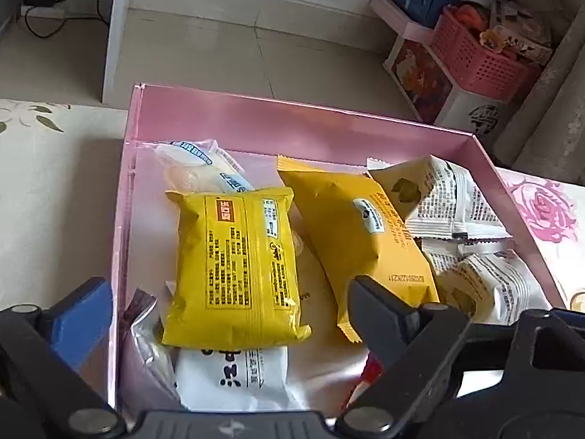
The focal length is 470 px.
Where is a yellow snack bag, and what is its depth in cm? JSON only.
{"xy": [235, 293], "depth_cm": 19.0}
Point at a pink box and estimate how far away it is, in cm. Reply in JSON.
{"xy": [256, 129], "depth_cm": 30.4}
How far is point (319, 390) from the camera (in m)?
0.198
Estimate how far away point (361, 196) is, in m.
0.237
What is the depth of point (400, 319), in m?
0.101
